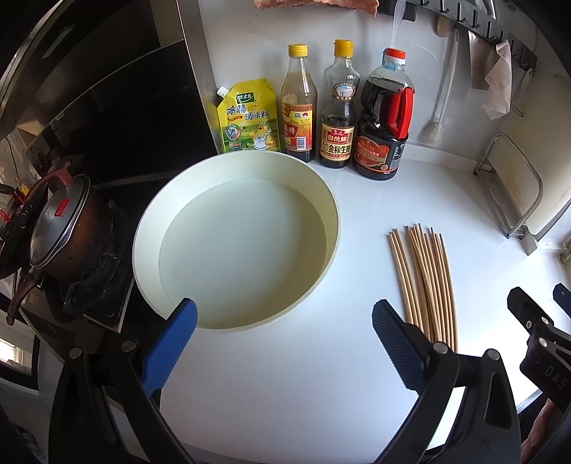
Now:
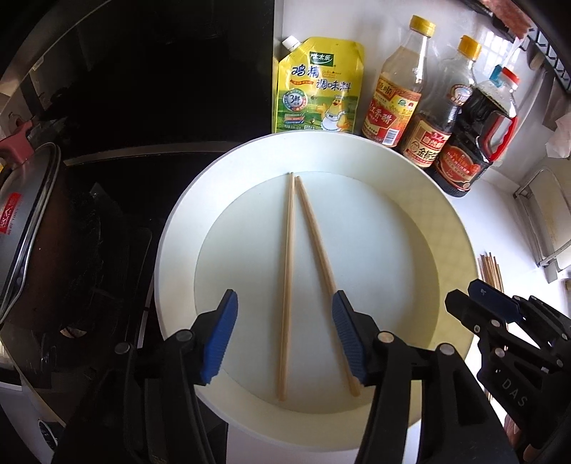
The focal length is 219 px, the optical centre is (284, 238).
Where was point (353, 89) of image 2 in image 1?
[271, 114]
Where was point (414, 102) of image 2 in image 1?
[308, 112]
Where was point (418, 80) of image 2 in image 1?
[306, 94]
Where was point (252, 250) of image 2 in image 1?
[192, 229]
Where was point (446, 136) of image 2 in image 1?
[348, 130]
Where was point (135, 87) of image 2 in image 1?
[131, 137]
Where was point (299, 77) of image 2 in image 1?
[232, 115]
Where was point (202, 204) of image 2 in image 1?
[165, 205]
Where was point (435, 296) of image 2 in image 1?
[321, 255]
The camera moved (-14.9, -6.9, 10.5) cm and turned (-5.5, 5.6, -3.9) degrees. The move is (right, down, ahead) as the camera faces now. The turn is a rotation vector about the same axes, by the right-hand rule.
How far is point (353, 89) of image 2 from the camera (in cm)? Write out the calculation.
In image 1: (271, 114)
Lens distortion: too large to triangulate
Estimated depth ≈ 26.0 cm
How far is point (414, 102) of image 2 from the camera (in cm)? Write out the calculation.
In image 1: (308, 112)
Lens distortion: too large to triangulate
Estimated depth ≈ 21.3 cm
